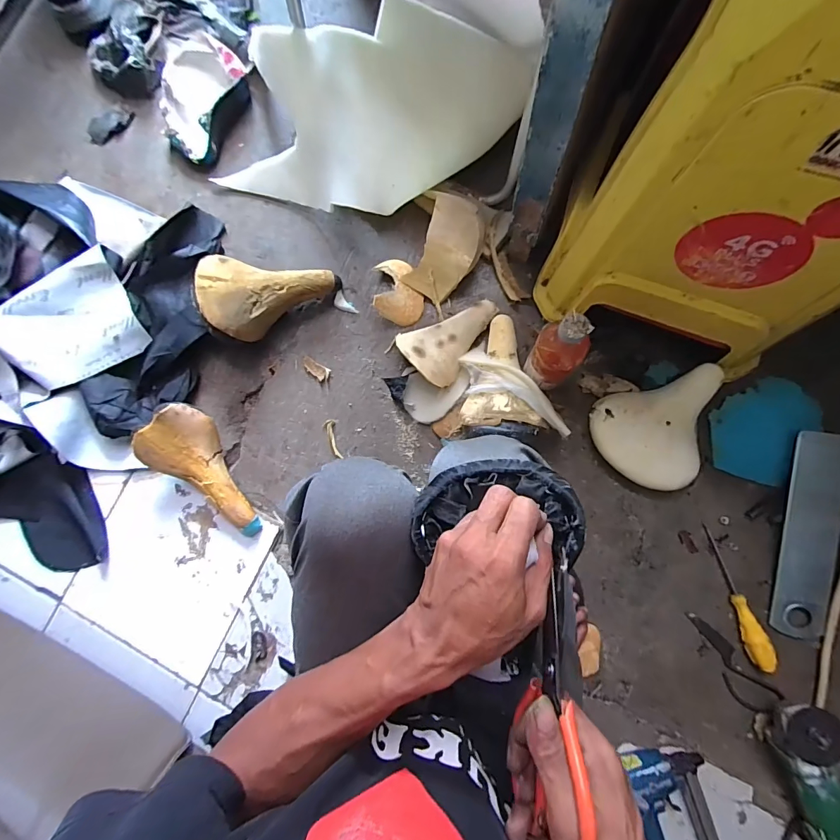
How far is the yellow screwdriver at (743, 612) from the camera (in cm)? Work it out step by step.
Edges: (704, 524), (771, 674)
Real size across the view: about 25.2 cm
Size in pixels = sqrt((771 - 704)^2 + (674 - 524)^2) = 164 px
Focal length: about 410 px
Distance from the camera = focal length * real size / size in pixels = 410 * 25.2 / 164 = 63.0 cm
